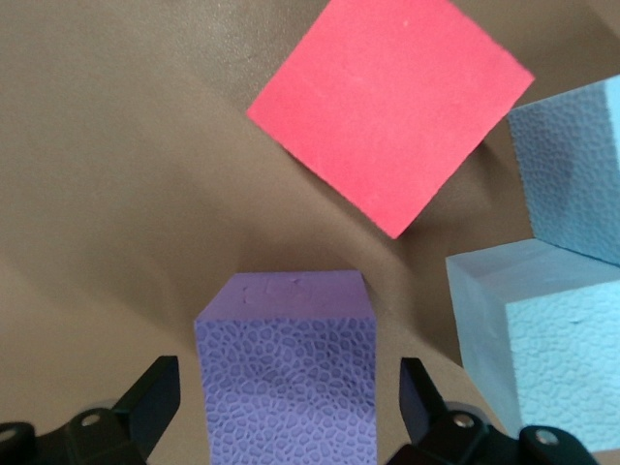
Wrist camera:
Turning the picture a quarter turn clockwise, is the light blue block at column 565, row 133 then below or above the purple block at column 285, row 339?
below

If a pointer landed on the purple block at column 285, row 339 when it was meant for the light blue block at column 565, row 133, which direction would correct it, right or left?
right

